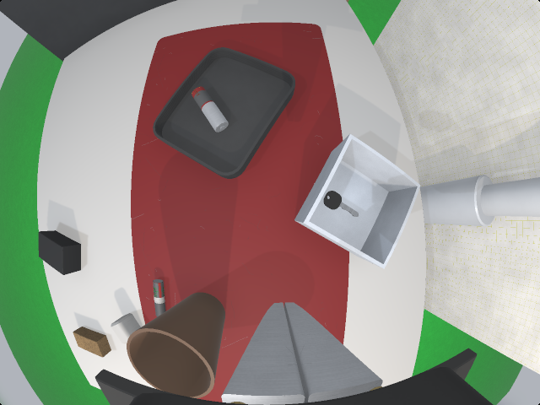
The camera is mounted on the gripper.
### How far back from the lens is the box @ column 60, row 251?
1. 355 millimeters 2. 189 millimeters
2.

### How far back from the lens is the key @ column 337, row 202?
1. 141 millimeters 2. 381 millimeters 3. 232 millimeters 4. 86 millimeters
3.

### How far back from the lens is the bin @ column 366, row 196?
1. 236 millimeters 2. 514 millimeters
1.

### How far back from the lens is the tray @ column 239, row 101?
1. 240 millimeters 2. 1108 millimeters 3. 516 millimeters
1.

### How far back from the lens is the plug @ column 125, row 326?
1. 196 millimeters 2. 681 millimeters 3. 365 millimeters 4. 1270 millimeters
1.

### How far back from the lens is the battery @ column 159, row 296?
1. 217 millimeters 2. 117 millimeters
1.

